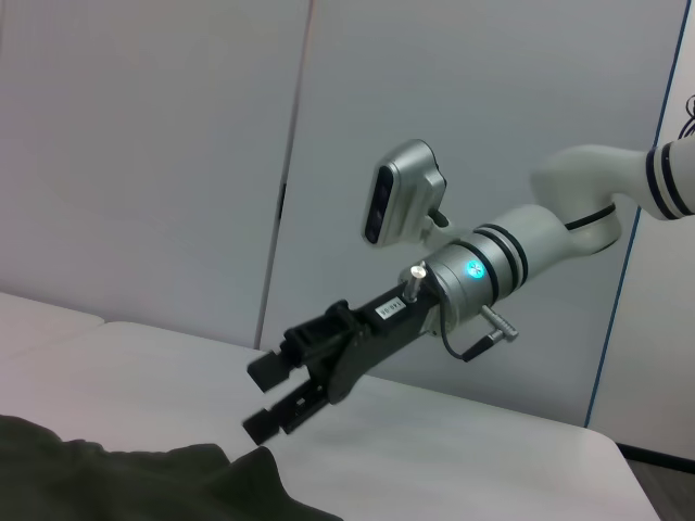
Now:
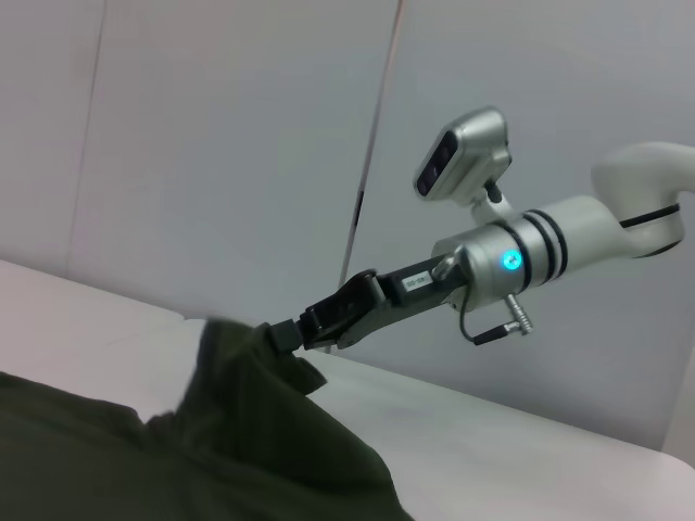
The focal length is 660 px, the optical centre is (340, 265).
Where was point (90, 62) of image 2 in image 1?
out of view
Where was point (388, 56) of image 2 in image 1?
[304, 46]
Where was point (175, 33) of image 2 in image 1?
[80, 23]
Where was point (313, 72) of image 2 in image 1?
[228, 63]
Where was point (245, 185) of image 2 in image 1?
[163, 180]
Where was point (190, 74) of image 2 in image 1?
[99, 66]
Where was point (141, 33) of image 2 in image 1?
[44, 24]
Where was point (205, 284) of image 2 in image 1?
[126, 285]
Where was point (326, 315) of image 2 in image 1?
moved
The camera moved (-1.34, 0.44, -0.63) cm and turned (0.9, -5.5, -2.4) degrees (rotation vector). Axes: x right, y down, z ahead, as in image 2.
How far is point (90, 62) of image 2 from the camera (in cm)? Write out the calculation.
In image 1: out of view, so can't triangulate
Depth by eye ≈ 87.5 cm
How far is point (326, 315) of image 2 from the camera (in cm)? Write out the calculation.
In image 1: it moved, so can't triangulate
Depth by eye ≈ 49.7 cm
